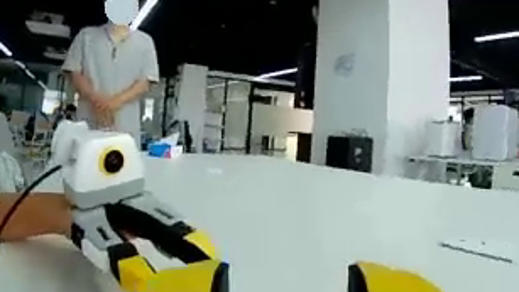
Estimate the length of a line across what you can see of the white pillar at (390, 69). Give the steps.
True size: about 140.6 cm
Edge pixels: (316, 67), (448, 72)
Size in pixels = sqrt((448 - 316)^2 + (72 - 67)^2) = 132 px
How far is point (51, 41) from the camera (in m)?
5.462
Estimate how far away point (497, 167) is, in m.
2.109
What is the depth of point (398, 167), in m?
3.058
